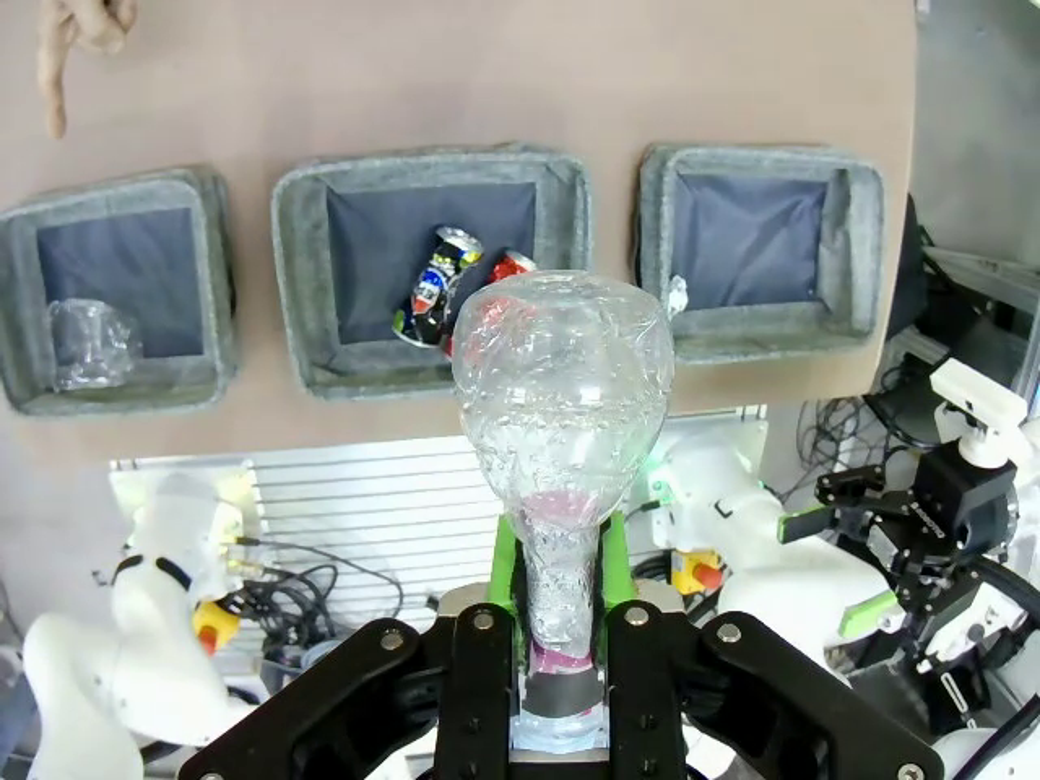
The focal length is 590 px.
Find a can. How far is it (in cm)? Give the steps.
Pixel: (420, 320)
Opposite edges: (411, 341), (465, 230)
Size in pixels = √((465 - 411)² + (341 - 230)²) = 123 px
Physical size ≈ 11.9 cm
Depth = focal length · physical size / size in pixels = 590 · 11.9 / 123 = 57.1 cm
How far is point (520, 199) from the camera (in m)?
0.569
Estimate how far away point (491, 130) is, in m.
0.540
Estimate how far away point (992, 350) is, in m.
1.098
